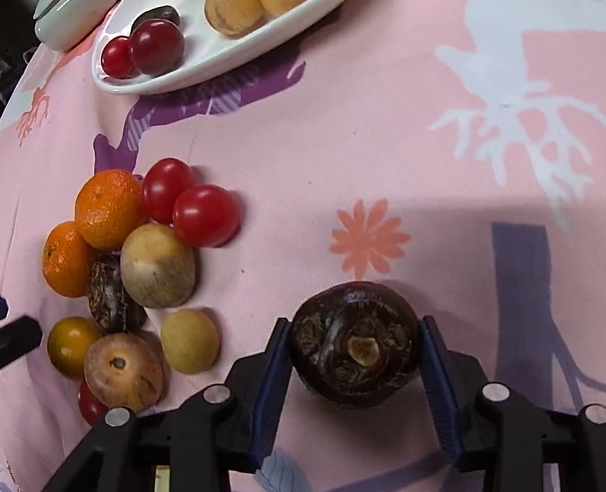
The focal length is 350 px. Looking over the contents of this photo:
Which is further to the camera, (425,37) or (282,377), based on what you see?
(425,37)

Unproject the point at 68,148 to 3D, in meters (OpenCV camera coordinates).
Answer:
(-0.211, -0.082, 0.253)

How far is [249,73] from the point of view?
0.192 metres

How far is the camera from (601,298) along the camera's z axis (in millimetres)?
100

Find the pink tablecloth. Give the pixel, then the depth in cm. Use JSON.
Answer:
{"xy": [476, 150], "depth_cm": 13.4}

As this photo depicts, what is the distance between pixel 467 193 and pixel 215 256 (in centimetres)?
11.8

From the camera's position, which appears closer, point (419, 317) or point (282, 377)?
point (282, 377)

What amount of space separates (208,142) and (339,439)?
162 millimetres

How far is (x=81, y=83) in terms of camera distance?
284 mm

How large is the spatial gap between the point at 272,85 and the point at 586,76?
16.9 cm

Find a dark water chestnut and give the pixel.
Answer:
(356, 342)

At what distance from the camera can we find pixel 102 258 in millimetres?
175

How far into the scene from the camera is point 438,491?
0.108 meters

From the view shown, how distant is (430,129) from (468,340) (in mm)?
92

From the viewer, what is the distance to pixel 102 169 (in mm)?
212

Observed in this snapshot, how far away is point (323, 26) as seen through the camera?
0.604ft

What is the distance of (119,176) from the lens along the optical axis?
0.565 feet

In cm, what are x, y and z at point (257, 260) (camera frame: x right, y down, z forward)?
(-2.1, 0.6, 15.9)

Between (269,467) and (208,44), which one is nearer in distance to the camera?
(269,467)
